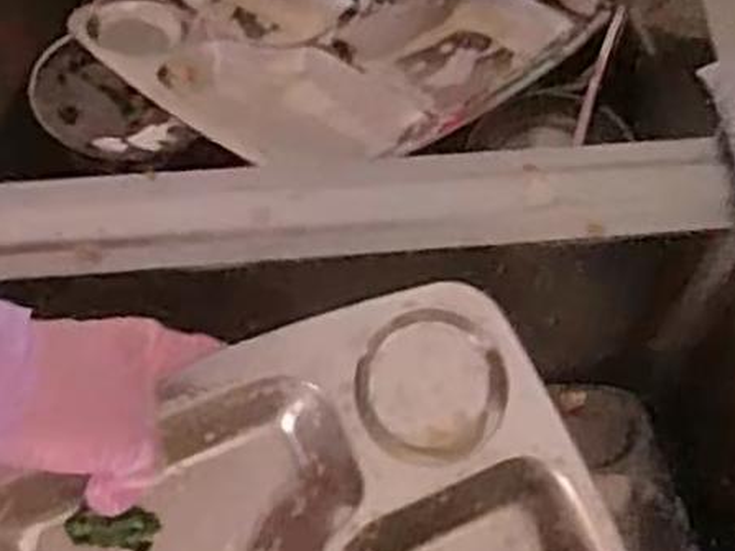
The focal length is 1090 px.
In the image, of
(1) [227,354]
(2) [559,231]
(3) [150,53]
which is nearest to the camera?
(1) [227,354]

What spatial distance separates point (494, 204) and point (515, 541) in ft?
0.528

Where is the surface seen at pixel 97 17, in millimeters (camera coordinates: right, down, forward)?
(-173, -166, 714)

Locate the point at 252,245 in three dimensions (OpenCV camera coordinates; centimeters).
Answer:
(-5.5, -1.4, 52.4)

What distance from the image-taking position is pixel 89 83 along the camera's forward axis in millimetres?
771

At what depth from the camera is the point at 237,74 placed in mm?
709

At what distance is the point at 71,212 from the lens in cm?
53.5

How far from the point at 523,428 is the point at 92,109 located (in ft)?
1.484

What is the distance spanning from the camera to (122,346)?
41.2 cm

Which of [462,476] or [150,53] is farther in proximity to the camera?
[150,53]

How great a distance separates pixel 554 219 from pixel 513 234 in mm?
21

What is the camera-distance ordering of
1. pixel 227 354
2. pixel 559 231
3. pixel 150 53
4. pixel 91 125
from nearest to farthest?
pixel 227 354 < pixel 559 231 < pixel 150 53 < pixel 91 125

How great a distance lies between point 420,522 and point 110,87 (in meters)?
0.451

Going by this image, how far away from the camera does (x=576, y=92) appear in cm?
76.4

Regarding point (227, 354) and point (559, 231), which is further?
point (559, 231)

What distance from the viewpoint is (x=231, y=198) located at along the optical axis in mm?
539

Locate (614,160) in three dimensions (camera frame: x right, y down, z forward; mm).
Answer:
(122, -57, 531)

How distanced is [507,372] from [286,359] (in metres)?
0.090

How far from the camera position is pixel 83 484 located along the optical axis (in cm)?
42.2

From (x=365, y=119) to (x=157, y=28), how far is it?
15.2 centimetres

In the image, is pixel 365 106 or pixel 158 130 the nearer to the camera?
pixel 365 106

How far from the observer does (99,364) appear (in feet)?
1.322

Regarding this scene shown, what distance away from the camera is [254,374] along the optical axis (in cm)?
43.4
